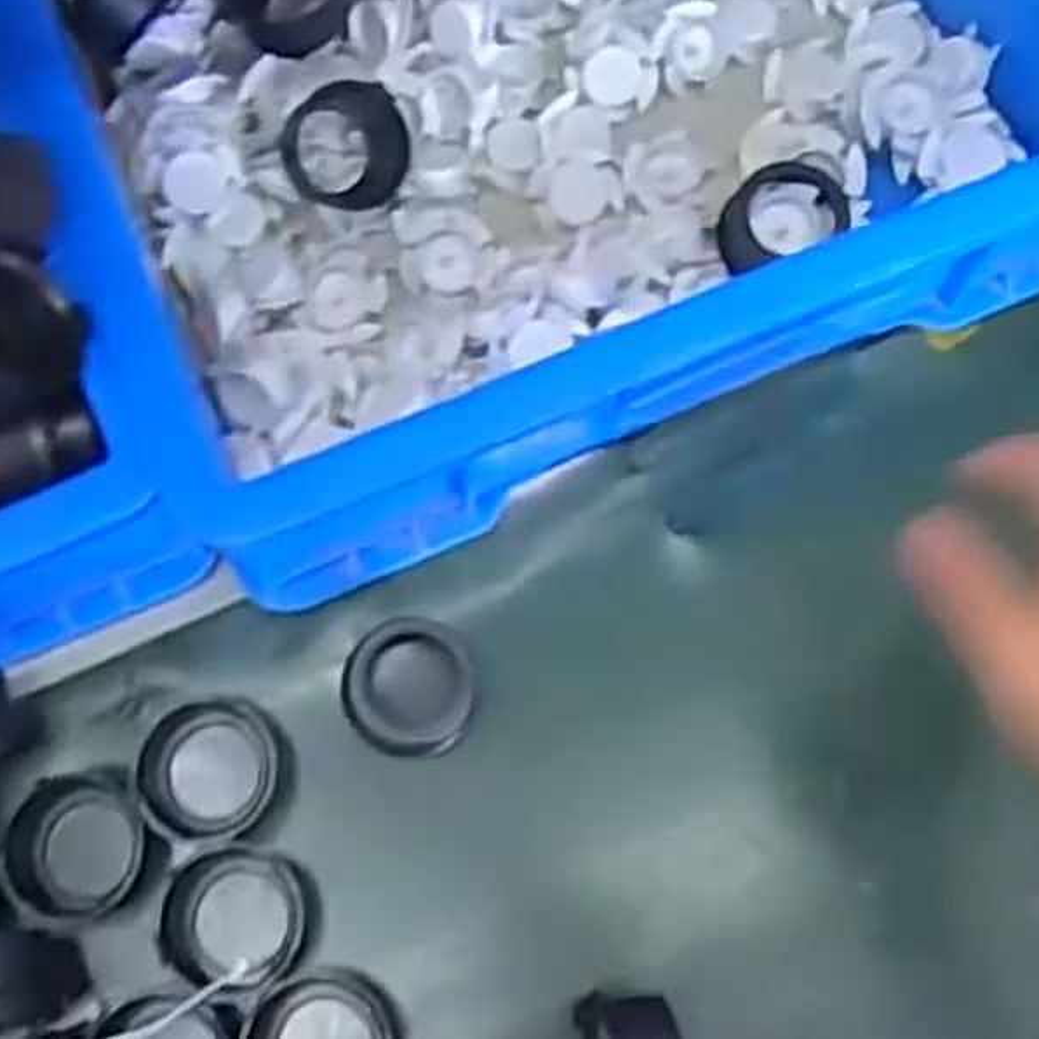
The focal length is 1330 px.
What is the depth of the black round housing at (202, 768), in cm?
51.9
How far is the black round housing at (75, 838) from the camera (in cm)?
51.3
